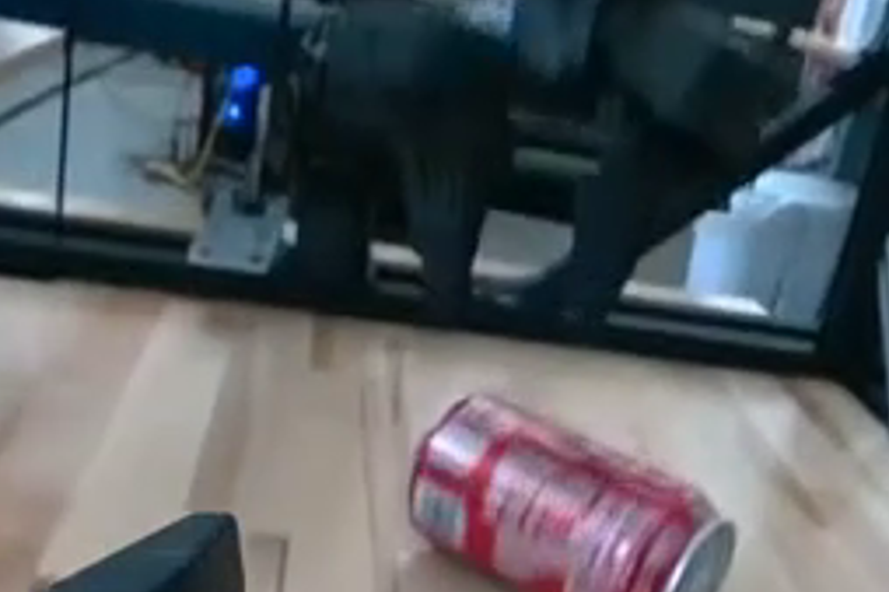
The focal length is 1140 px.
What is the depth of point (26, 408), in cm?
52.7
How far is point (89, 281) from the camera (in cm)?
69.0
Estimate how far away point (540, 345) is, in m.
0.75
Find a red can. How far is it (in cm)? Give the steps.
Pixel: (537, 502)
Edges: (416, 453), (715, 591)
Size in the image = √((715 − 416)² + (591 − 453)²) = 329 px
Real size ≈ 13.1 cm
Distance = focal length × real size ÷ size in the image = 1140 × 13.1 ÷ 329 = 45.4 cm
